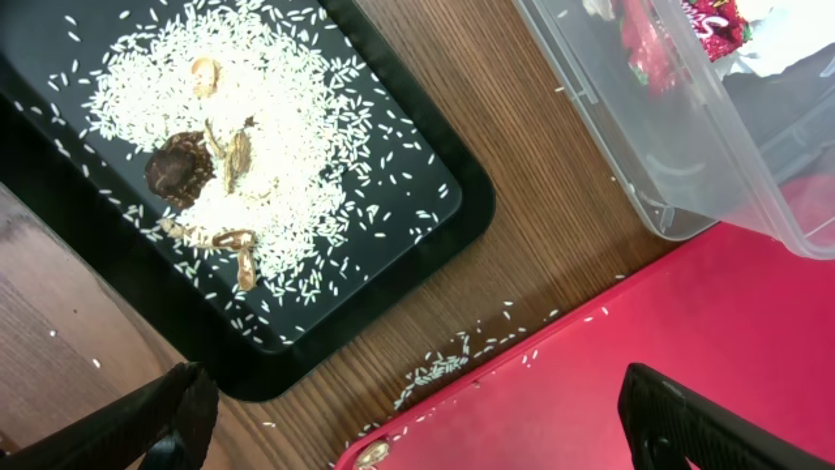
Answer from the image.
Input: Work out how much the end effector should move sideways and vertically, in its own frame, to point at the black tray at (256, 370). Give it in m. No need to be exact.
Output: To center the black tray at (256, 370) on the tool axis, the gripper moves 0.10 m left and 0.11 m down.
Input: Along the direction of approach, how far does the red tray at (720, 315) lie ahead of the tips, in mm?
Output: The red tray at (720, 315) is 171 mm ahead.
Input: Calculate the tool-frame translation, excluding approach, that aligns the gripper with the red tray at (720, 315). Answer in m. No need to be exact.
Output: The in-plane displacement from the gripper axis to the red tray at (720, 315) amounts to 0.21 m right and 0.11 m down.
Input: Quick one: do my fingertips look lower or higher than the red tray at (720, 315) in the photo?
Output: In the photo, the fingertips appear lower than the red tray at (720, 315).
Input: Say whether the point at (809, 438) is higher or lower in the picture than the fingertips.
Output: In the picture, the point at (809, 438) appears lower than the fingertips.
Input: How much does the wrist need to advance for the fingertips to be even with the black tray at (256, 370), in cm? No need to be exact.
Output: Estimated 12 cm.
